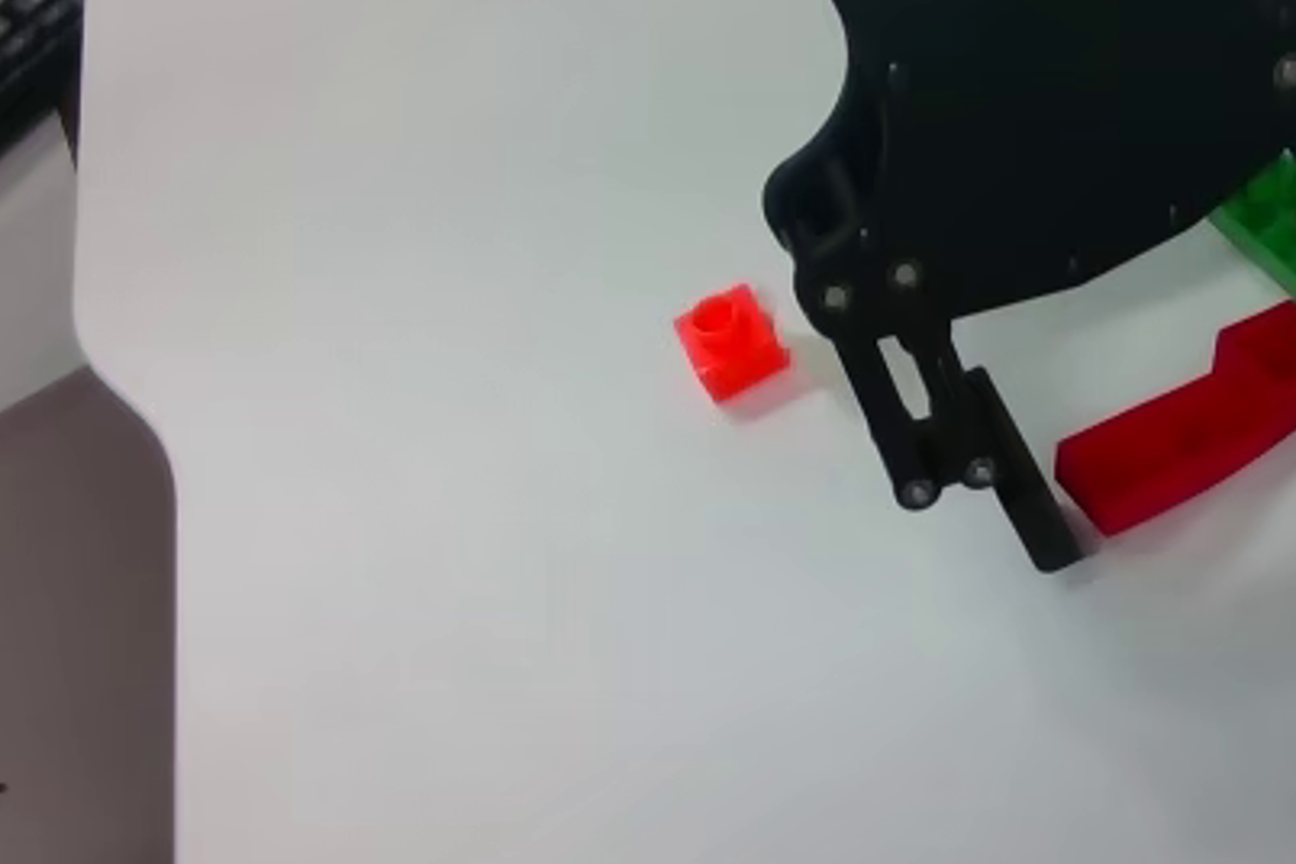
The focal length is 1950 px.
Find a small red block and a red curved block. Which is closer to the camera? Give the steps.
Small red block: at (736, 353), depth ≈ 34.6 cm
Red curved block: at (1165, 449), depth ≈ 30.9 cm
Comparison: 30.9 < 34.6
Answer: red curved block
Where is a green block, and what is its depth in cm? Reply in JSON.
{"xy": [1258, 217], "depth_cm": 33.0}
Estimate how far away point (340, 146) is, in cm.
42.3
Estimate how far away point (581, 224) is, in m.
0.39
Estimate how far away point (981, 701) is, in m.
0.30
